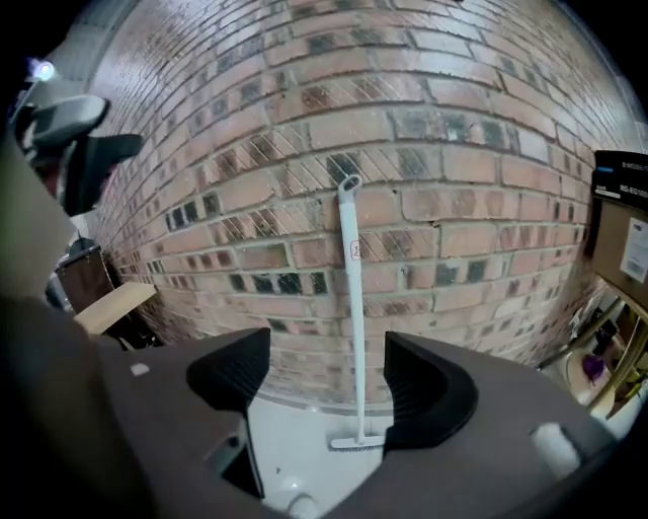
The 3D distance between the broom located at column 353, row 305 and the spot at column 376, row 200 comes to 159 mm.
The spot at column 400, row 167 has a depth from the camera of 183 mm.
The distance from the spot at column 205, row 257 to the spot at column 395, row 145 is 433 mm.
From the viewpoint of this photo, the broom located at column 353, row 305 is 224 mm away.
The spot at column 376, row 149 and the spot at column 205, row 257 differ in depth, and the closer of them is the spot at column 376, row 149.
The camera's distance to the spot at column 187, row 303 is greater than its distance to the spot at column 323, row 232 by 170 mm.
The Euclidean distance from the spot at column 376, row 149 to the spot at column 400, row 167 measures 42 mm.
